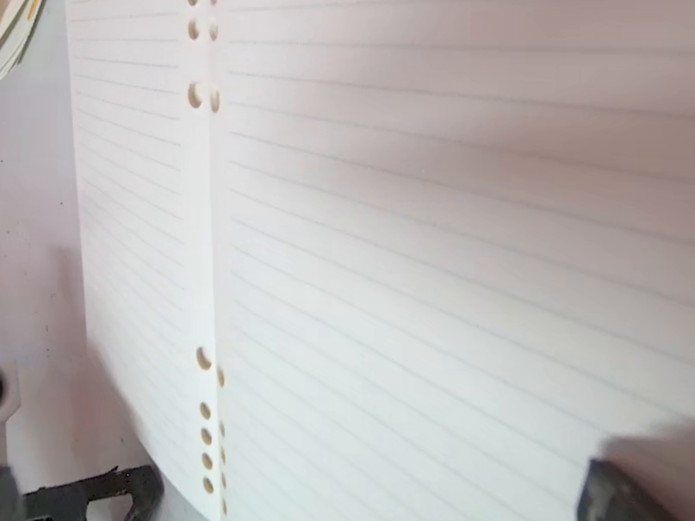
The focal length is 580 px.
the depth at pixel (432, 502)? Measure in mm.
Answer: 142 millimetres or so.
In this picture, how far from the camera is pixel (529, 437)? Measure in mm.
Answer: Approximately 122 millimetres.
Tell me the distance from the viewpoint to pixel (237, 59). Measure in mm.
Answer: Depth: 167 millimetres.
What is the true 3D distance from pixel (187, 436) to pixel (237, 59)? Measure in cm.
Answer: Close to 15 centimetres.
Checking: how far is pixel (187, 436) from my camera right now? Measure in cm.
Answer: The camera is 24 centimetres from pixel (187, 436).
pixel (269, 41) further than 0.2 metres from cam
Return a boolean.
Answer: False
